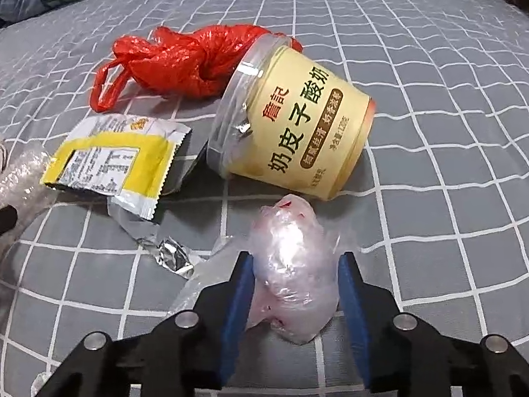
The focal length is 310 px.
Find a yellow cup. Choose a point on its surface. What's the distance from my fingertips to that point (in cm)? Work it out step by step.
Where the fingertips would meet: pixel (301, 272), depth ≈ 12.9 cm
Yellow cup: pixel (292, 126), depth ≈ 14.0 cm
Forward = object depth - fingertip depth = 14.0 - 12.9 = 1.1 cm
Right of the fingertips ≈ -0.4 cm
Down from the fingertips ≈ -6.5 cm
Total distance = sqrt(forward^2 + right^2 + down^2) = sqrt(1.1^2 + (-0.4)^2 + (-6.5)^2) = 6.6 cm
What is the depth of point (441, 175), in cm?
20.0
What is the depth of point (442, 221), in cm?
17.7
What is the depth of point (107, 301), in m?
0.136
